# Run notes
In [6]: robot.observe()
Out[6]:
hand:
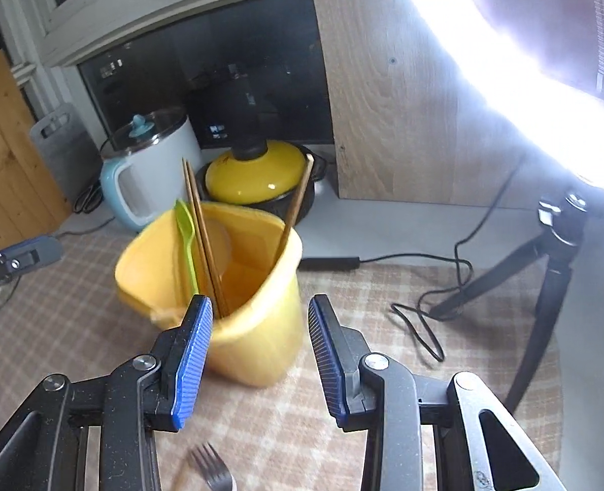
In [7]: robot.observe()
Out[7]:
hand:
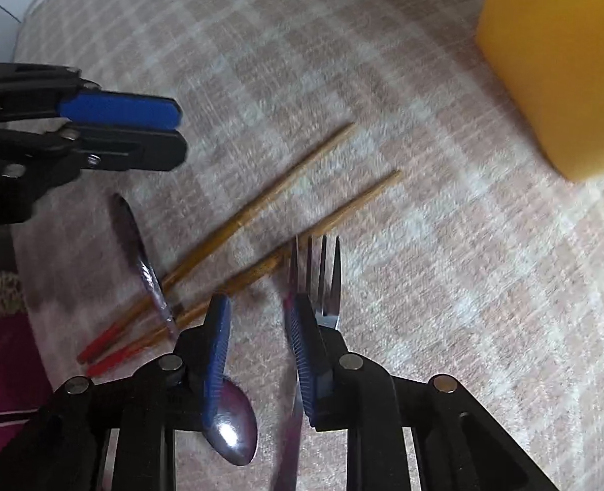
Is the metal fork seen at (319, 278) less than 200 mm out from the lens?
yes
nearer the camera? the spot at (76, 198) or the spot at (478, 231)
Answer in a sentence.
The spot at (478, 231) is closer to the camera.
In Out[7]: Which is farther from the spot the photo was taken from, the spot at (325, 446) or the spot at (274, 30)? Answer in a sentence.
The spot at (274, 30), it's more distant.
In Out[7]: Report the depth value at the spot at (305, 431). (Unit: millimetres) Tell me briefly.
About 140 mm.
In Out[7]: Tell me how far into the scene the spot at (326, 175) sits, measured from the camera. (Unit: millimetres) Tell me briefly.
154 mm from the camera.
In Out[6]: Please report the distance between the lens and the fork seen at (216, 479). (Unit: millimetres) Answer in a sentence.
It's about 219 mm away.
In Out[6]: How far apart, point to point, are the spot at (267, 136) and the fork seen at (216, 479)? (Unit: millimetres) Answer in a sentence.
It's about 556 mm.
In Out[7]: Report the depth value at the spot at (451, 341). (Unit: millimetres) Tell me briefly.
Estimated at 135 mm.
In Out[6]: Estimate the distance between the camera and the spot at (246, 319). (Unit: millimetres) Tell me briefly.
Looks like 187 mm.
